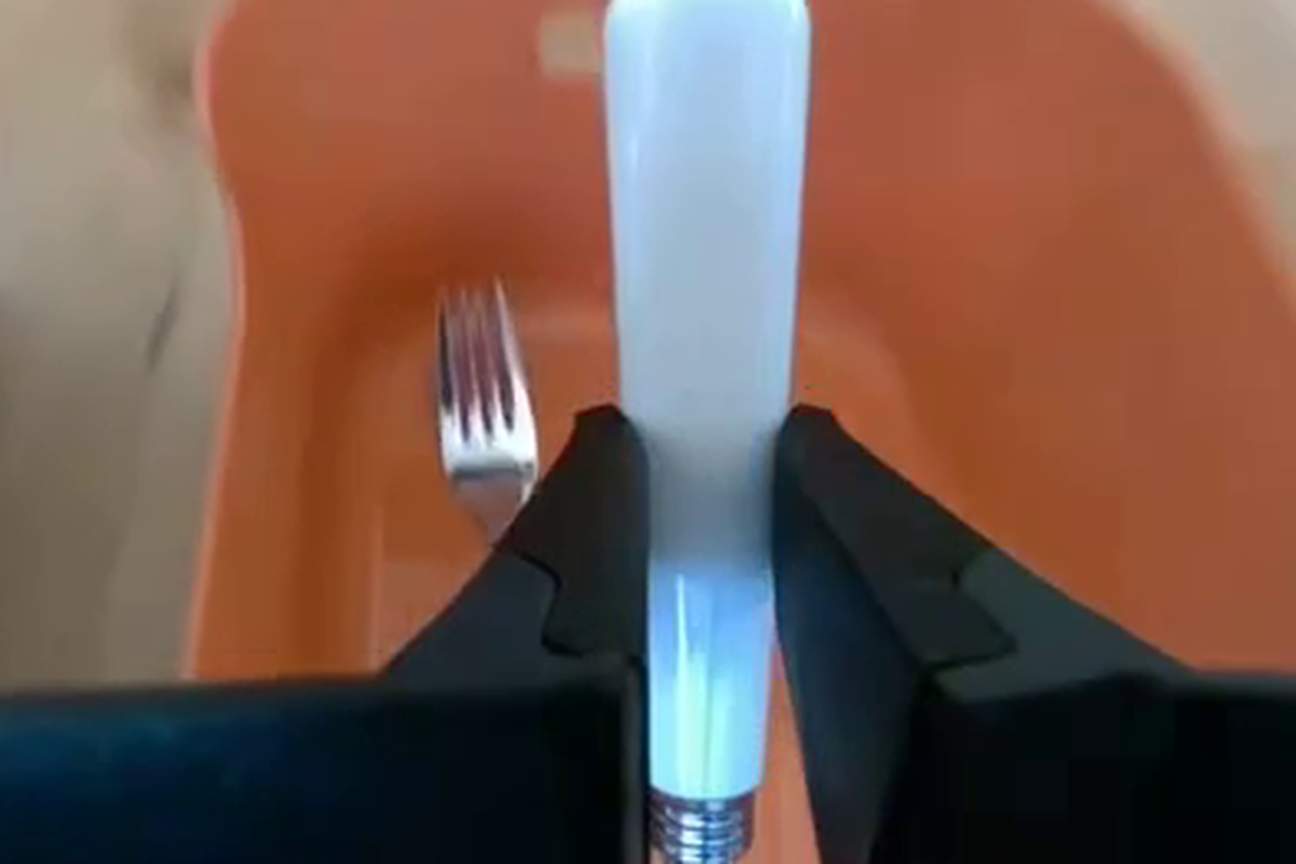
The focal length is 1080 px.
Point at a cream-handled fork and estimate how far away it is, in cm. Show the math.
Location: (486, 410)
Endpoints: (439, 420), (527, 407)
Size in pixels = √((527 − 439)² + (420 − 407)²) = 89 px
Actual size ≈ 2.3 cm
Depth = focal length × actual size ÷ size in pixels = 1080 × 2.3 ÷ 89 = 27.9 cm
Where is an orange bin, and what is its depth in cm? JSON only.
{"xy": [1066, 351], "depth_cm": 24.0}
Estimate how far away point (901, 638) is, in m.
0.067
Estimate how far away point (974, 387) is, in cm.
27.3
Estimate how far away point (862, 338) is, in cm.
29.8
